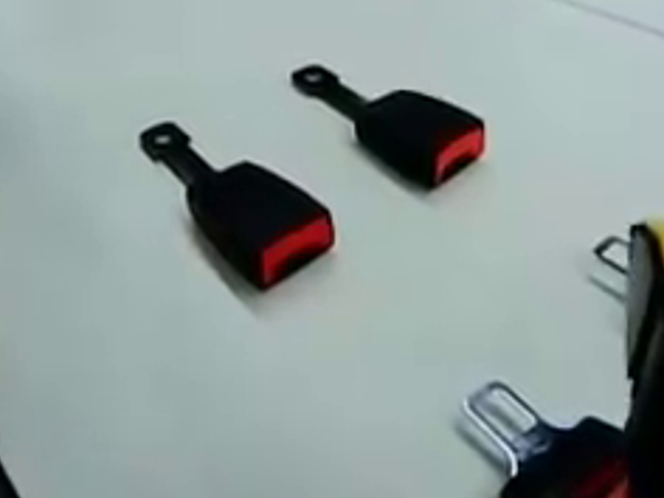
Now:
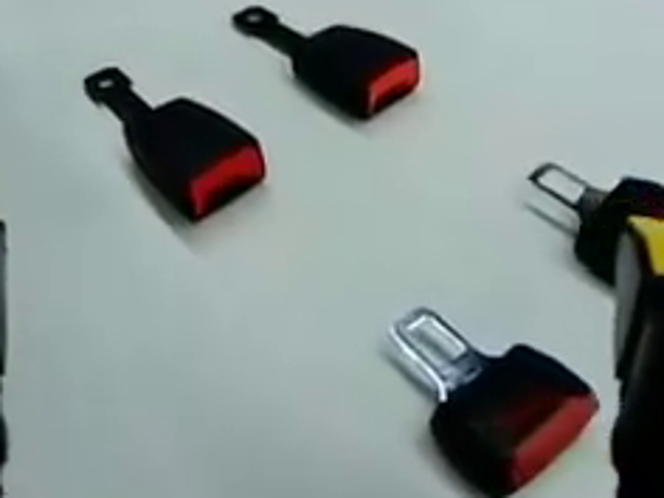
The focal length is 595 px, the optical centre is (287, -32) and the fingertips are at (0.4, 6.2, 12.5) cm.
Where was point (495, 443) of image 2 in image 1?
out of view
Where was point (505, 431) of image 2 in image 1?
out of view
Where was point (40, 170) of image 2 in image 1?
[93, 224]
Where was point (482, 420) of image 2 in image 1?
[554, 491]
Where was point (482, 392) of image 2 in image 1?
[553, 464]
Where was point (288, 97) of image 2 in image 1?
[352, 162]
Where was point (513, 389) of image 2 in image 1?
[586, 463]
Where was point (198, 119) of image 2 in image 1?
[266, 186]
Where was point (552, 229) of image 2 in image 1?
[615, 301]
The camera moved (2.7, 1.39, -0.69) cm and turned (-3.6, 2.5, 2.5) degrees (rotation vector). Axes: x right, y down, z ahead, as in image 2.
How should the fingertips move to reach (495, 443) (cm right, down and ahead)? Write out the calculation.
Same point in image 1: out of view, so can't triangulate
Depth ≈ 13.9 cm
Right of the camera ≈ 6.8 cm
Down from the camera ≈ 15.5 cm
From the fingertips = (right, down, depth) − fingertips = (6.8, 15.5, 13.9) − (0.4, 6.2, 12.5) = (6.4, 9.3, 1.4) cm
Between the fingers? no
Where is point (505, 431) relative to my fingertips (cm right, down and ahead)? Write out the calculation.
Same point in image 1: out of view, so can't triangulate
Depth ≈ 14.2 cm
Right of the camera ≈ 7.2 cm
Down from the camera ≈ 15.3 cm
From the fingertips = (right, down, depth) − fingertips = (7.2, 15.3, 14.2) − (0.4, 6.2, 12.5) = (6.8, 9.1, 1.7) cm
Between the fingers? no
